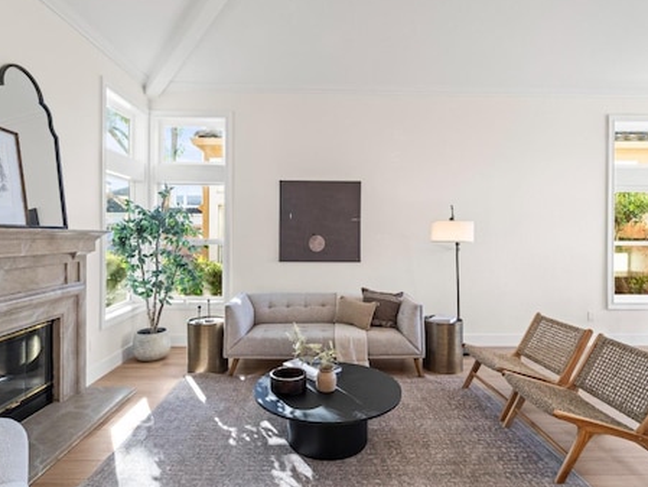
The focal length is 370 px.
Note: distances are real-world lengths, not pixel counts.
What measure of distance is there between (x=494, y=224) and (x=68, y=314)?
14.7ft

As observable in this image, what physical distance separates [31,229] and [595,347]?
3.91 meters

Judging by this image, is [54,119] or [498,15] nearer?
[54,119]

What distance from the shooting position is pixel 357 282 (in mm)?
4539

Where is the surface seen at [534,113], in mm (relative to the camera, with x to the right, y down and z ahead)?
(2549, -1574, 4522)

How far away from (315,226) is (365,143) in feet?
3.85

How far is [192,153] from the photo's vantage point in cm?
461

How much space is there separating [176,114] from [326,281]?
8.81ft

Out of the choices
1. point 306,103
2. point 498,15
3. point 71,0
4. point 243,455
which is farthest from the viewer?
point 306,103

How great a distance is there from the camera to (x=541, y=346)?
3062 millimetres

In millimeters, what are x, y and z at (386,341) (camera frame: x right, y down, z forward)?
(601, 948, 3635)

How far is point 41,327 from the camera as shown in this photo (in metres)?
2.78

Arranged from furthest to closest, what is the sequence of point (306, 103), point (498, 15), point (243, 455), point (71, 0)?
point (306, 103) → point (498, 15) → point (71, 0) → point (243, 455)

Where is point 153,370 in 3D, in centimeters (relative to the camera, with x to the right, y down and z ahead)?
(-170, 126, 373)

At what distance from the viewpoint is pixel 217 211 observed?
15.1 feet

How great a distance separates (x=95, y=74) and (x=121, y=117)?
756 millimetres

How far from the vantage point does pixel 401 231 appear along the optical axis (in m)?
4.56

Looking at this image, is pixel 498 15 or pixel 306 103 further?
pixel 306 103

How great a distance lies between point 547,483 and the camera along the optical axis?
6.89 feet

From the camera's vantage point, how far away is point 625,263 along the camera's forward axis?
4.72m

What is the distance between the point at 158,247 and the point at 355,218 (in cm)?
224

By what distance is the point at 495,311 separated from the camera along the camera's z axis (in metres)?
4.58

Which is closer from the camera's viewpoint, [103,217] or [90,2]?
[90,2]
